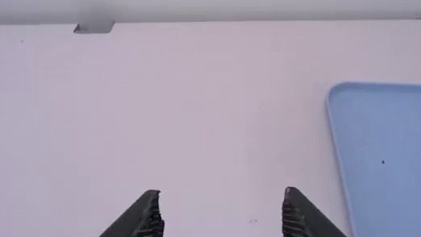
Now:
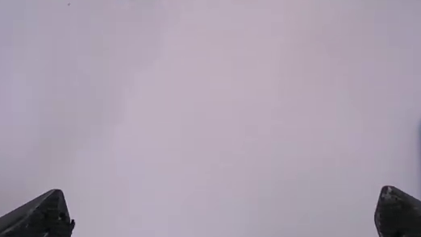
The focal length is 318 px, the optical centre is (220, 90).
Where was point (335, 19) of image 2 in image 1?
[254, 40]
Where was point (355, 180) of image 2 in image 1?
[279, 143]
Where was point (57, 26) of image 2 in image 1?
[10, 54]
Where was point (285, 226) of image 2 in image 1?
[223, 184]
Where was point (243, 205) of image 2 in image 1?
[186, 172]
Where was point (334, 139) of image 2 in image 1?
[259, 117]
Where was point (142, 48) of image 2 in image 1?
[92, 66]
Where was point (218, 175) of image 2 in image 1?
[162, 152]
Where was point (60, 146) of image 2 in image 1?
[7, 145]
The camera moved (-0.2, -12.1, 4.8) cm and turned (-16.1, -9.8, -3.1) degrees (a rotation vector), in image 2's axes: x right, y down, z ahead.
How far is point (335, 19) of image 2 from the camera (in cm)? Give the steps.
Same point in image 1: (254, 40)
Lens distortion: small
With the camera's turn undone = (254, 40) rotated by (16.1, 9.8, 3.1) degrees = (322, -59)
Disparity in y = -59 − 19 = -78 px
Pixels from centre = -59 − 90 = -149 px
Depth = (focal length × move down − pixels from centre × move ahead) ÷ disparity = (318 × (-12.1) − (-149) × 4.8) ÷ (-78) = (-3847.8 − (-715.2)) ÷ (-78) = -3132.6 ÷ (-78) = 40.2 cm
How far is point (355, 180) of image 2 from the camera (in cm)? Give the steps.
Same point in image 1: (279, 143)
Lens distortion: small
With the camera's turn undone = (279, 143) rotated by (16.1, 9.8, 3.1) degrees = (337, 58)
Disparity in y = 58 − 180 = -122 px
Pixels from centre = 58 − 90 = -32 px
Depth = (focal length × move down − pixels from centre × move ahead) ÷ disparity = (318 × (-12.1) − (-32) × 4.8) ÷ (-122) = (-3847.8 − (-153.6)) ÷ (-122) = -3694.2 ÷ (-122) = 30.3 cm
